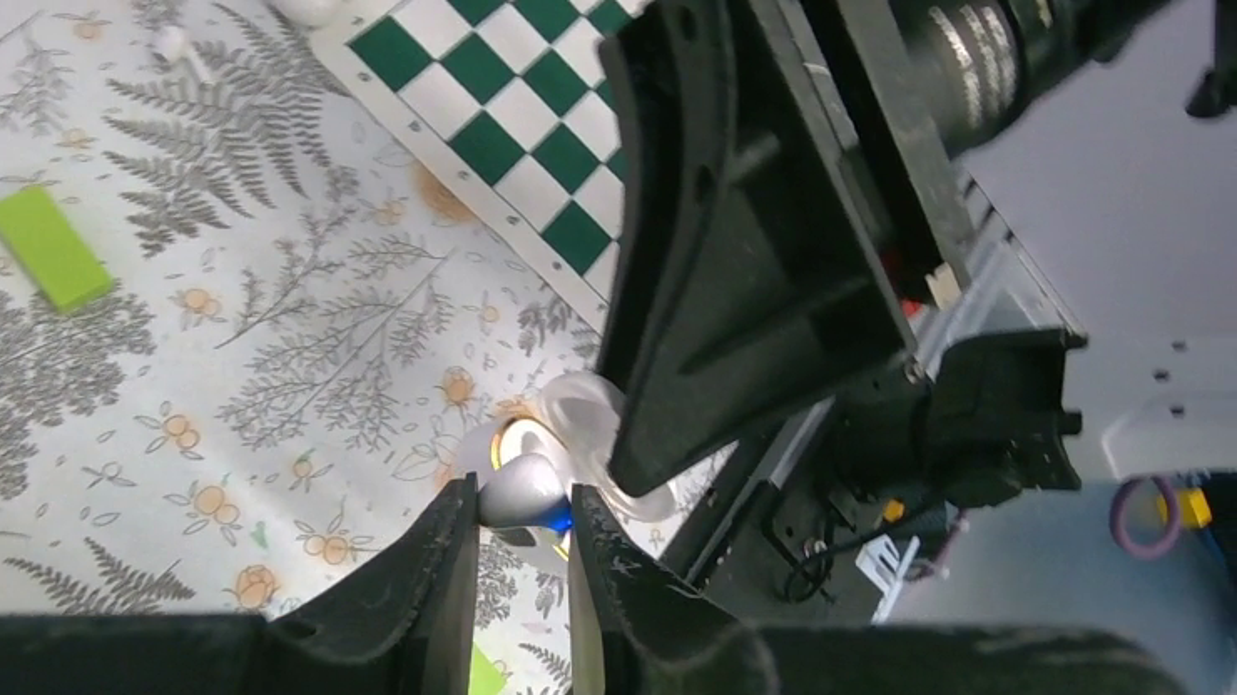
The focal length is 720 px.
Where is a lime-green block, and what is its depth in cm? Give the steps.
Pixel: (29, 221)
Edges: (10, 197), (90, 300)
Apparent size = √((90 - 10)² + (300 - 197)²) = 130 px
True size ≈ 5.3 cm
Distance from the camera = focal length · true size / apparent size = 720 · 5.3 / 130 = 29.4 cm
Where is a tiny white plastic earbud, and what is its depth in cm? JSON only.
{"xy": [176, 50], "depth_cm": 35.6}
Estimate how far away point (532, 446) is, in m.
0.189
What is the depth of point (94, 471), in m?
0.305
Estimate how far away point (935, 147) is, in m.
0.159
